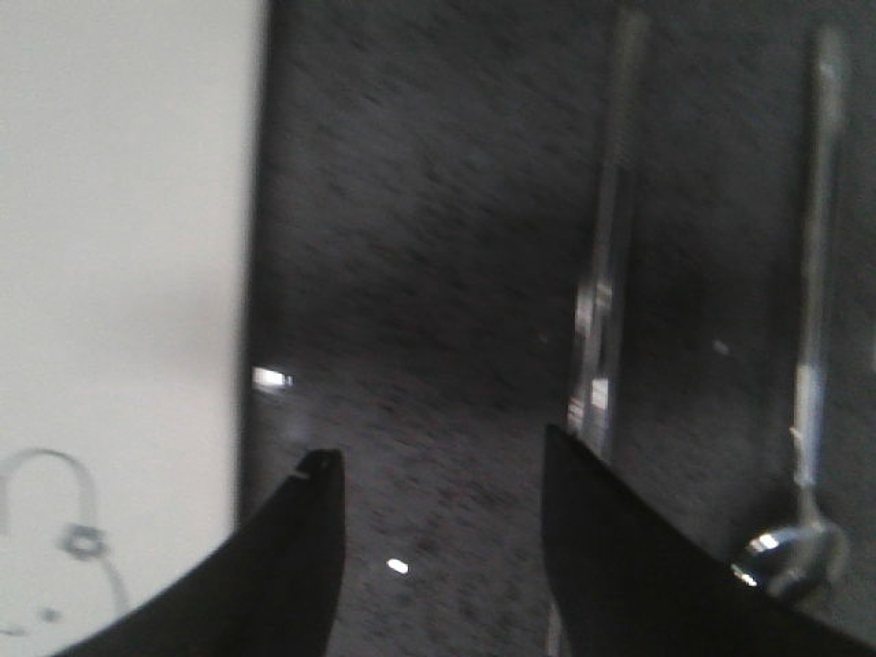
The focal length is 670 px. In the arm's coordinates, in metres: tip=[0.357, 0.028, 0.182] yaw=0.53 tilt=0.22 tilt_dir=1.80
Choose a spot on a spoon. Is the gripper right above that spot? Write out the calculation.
Spoon: at (798, 557)
Where the gripper would land: (431, 392)
Error right in the picture ~ 0.111 m
Error up in the picture ~ -0.058 m
Picture right, in the arm's axes = (cos(yaw), sin(yaw)) = (cos(0.53), sin(0.53)) = (0.863, 0.506)
Picture up, in the arm's axes = (-sin(yaw), cos(yaw)) = (-0.506, 0.863)
Move = error right * picture right + error up * picture up = 0.111 * (0.863, 0.506) + (-0.058) * (-0.506, 0.863) = (0.125, 0.006) m
New position = tip + move = (0.357, 0.028) + (0.125, 0.006) = (0.482, 0.034) m
Length of the move = sqrt(0.125**2 + 0.006**2) = 0.125 m
Lined up (within 0.02 m)? 0.125 >= 0.02, so no
